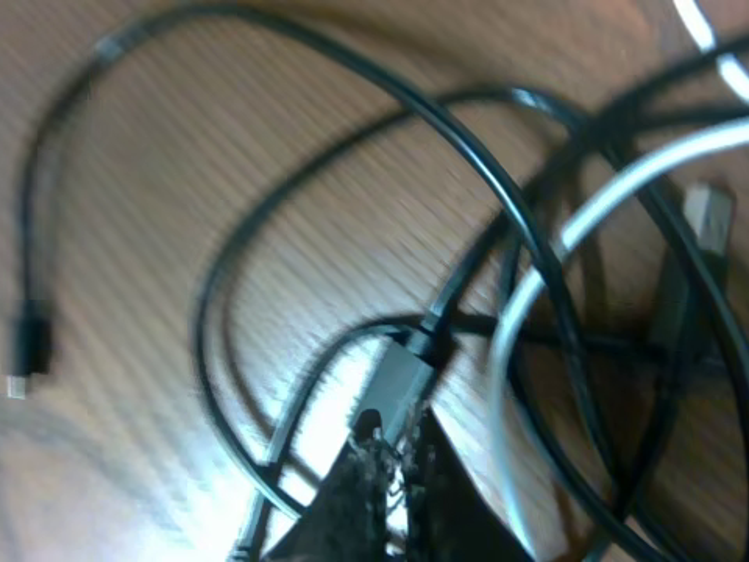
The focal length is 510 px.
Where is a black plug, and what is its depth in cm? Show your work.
Location: (31, 327)
Edge pixels: (26, 396), (37, 303)
Size in pixels = √((37 - 26)² + (396 - 303)²) = 94 px
Real size ≈ 3.2 cm
Depth = focal length · real size / size in pixels = 510 · 3.2 / 94 = 17.4 cm
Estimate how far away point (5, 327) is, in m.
0.17
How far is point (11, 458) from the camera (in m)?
0.17
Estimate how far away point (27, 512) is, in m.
0.17
